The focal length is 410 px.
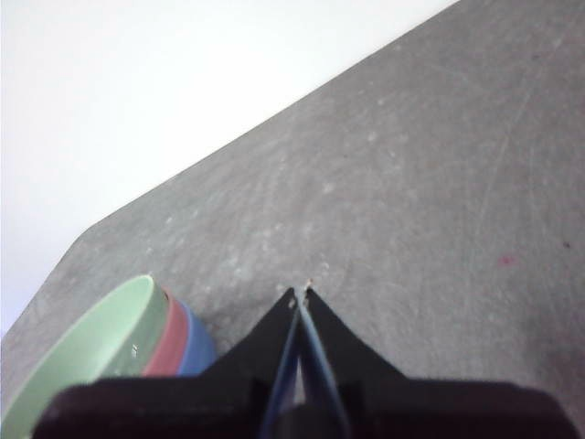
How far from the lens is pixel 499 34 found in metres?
0.495

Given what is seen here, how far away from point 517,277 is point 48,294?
0.883 m

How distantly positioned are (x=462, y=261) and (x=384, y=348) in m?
0.086

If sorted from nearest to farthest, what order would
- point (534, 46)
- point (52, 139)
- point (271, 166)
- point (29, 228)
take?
1. point (534, 46)
2. point (271, 166)
3. point (52, 139)
4. point (29, 228)

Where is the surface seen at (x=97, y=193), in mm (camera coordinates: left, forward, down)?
(474, 969, -58)

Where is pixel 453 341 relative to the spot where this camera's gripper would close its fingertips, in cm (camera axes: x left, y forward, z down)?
(-9.8, 13.0, 5.3)

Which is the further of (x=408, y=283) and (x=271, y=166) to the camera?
(x=271, y=166)

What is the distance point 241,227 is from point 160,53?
0.407 meters

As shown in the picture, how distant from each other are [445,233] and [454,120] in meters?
0.158

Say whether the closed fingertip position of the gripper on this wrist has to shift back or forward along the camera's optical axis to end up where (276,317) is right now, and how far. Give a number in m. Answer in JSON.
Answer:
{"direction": "back", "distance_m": 0.028}

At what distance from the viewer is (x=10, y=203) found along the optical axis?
1.007 metres

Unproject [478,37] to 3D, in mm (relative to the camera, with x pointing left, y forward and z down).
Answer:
(-225, 522, -227)

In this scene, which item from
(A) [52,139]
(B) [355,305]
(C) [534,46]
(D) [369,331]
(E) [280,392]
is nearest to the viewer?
(E) [280,392]

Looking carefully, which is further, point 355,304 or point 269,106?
point 269,106

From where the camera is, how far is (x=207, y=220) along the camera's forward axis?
634mm

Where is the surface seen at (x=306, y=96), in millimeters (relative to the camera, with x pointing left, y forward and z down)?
(-13, 763, -225)

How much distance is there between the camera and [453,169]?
37.7cm

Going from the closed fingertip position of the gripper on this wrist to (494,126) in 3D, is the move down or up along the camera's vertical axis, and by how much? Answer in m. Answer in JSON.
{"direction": "up", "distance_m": 0.111}

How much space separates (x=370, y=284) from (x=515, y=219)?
0.388 ft

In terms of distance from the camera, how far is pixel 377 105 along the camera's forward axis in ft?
1.842

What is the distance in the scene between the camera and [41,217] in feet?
3.382

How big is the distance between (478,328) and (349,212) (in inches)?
7.62

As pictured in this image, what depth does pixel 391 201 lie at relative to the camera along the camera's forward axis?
15.65 inches

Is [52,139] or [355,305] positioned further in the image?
[52,139]

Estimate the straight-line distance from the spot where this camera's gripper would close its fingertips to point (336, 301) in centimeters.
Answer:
22.2

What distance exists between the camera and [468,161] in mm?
372

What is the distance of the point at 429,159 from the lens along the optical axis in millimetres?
407
